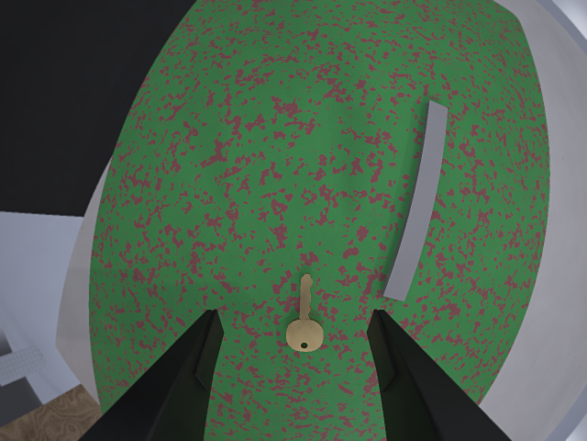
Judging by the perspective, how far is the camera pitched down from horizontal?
83 degrees
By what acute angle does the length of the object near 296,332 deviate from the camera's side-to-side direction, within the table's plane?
89 degrees
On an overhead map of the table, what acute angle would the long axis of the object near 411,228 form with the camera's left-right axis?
72 degrees
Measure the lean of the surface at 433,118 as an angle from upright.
90 degrees
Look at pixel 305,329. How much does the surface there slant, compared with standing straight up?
90 degrees
